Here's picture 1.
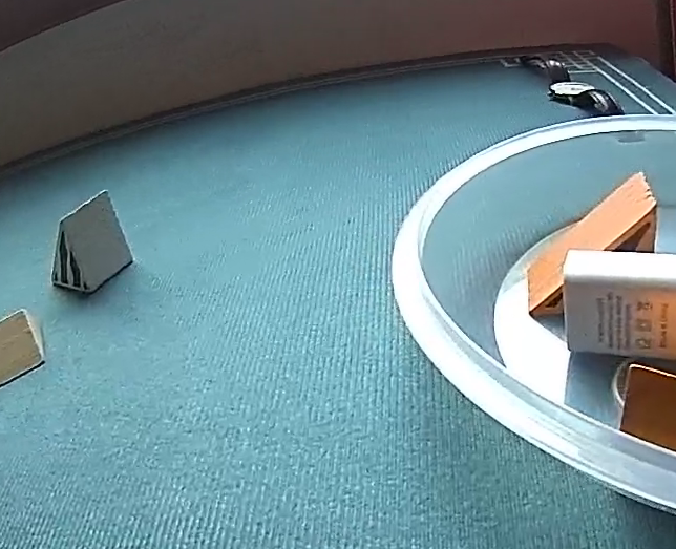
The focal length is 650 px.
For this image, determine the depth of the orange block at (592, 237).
20.8 cm
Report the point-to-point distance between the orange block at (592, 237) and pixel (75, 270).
23.5 cm
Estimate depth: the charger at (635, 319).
17.6 cm
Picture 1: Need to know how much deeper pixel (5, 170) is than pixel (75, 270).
28.2 cm
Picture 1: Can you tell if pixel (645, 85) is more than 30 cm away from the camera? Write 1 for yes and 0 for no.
1
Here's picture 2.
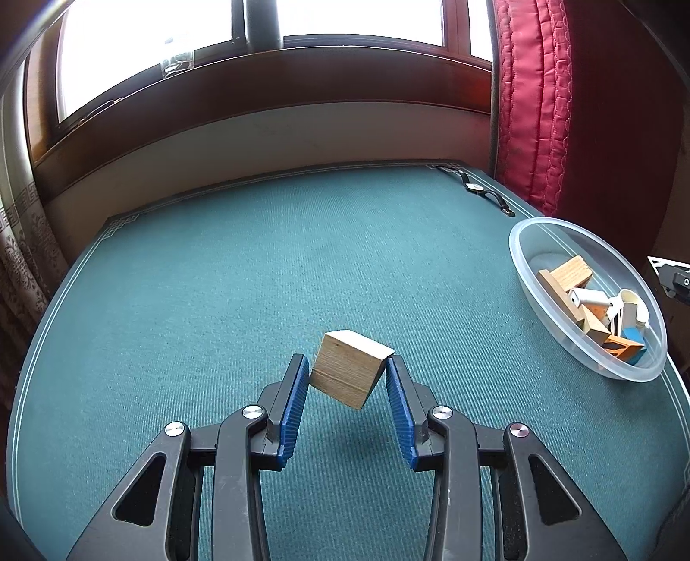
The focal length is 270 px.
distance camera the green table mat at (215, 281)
22.9 cm
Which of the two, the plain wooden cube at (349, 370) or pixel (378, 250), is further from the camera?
pixel (378, 250)
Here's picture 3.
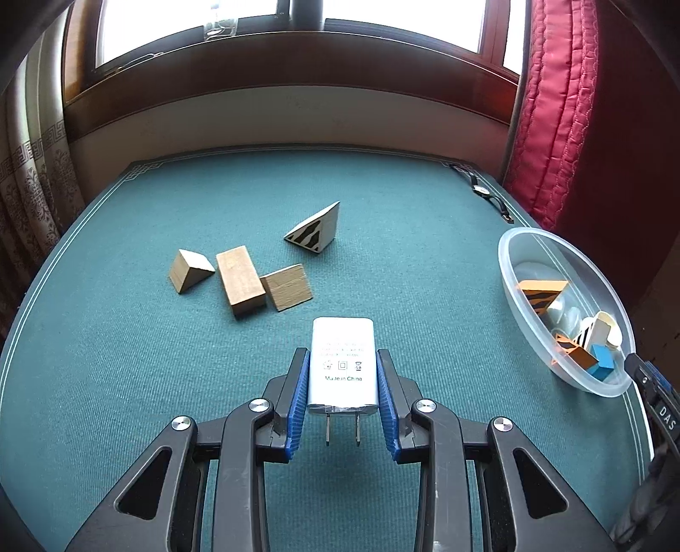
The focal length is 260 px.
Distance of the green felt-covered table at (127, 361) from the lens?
14.2 cm
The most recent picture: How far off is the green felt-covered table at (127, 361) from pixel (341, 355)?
16.6 cm
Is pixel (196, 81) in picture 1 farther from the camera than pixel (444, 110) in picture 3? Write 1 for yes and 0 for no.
1
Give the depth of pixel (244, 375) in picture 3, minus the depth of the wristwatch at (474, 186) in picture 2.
-22.2 cm
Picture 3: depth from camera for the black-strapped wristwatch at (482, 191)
37.5 cm
